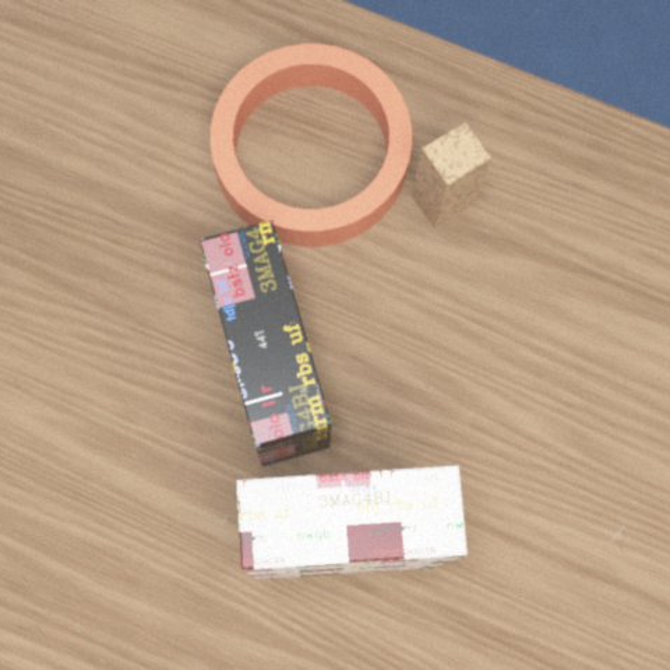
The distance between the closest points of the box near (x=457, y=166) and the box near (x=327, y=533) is 133 millimeters.
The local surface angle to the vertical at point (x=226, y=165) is 90 deg.
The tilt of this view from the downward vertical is 14 deg.
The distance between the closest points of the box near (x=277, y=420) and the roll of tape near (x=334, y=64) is 12 millimeters.
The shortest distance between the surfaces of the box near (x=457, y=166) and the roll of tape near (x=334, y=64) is 6 millimeters.
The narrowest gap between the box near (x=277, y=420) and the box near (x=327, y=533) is 19 millimeters.
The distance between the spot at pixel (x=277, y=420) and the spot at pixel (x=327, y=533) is 75 millimeters.
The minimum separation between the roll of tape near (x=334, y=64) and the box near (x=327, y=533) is 126 millimeters.
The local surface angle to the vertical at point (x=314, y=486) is 90 deg.
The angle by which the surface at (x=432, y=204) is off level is 90 deg.
